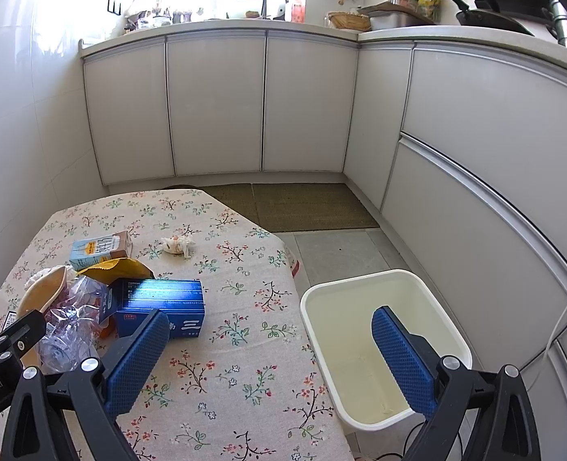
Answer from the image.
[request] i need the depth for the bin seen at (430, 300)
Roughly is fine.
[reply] 35 cm
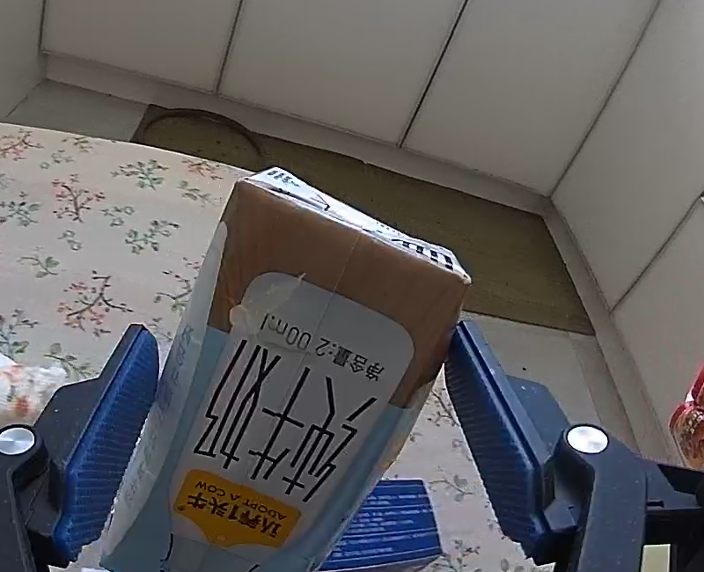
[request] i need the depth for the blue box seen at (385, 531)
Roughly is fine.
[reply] 29 cm
